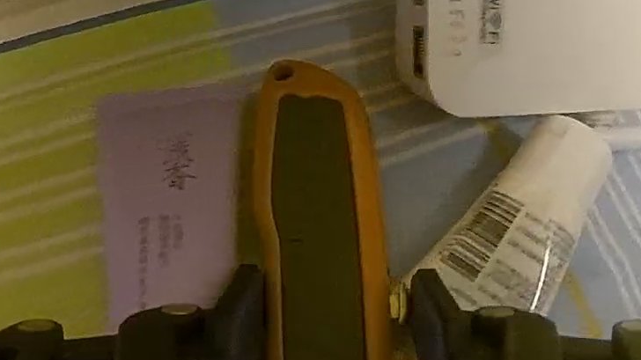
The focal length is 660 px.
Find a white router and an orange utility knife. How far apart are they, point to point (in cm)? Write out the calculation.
White router: pixel (517, 18), depth ≈ 17.6 cm
Orange utility knife: pixel (316, 193), depth ≈ 15.9 cm
Gap across the image ≈ 7.2 cm
Depth gap = 17.6 − 15.9 = 1.7 cm
Straight-line distance = √(gap across the image² + depth gap²) = √(7.2² + 1.7²) = 7.4 cm
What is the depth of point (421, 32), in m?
0.18
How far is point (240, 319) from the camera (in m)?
0.12
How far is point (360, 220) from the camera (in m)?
0.16
